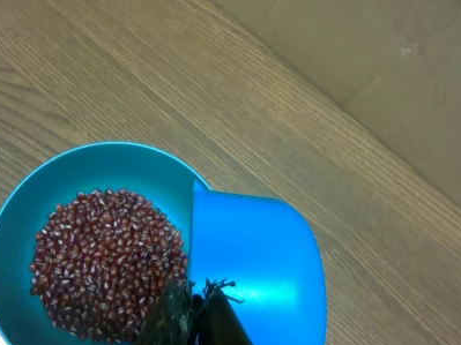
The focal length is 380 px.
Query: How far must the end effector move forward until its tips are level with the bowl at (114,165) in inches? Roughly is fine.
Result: around 8in
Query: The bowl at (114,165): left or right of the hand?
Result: left
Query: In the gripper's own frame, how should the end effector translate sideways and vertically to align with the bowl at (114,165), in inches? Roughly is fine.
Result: 3in left / 2in down
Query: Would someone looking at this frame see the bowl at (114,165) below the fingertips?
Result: no
